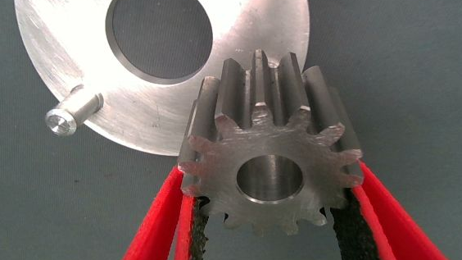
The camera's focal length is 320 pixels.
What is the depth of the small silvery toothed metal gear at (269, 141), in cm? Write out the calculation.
Actual size ~ 4.0 cm
Edge pixels: (189, 121), (358, 165)
Apparent size = sqrt((358 - 189)**2 + (165 - 121)**2) = 175 px
Distance from the camera = focal length * actual size / apparent size = 320 * 4.0 / 175 = 7.3 cm
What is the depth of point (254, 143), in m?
0.067
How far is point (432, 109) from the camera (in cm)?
15.4
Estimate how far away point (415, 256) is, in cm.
6.0
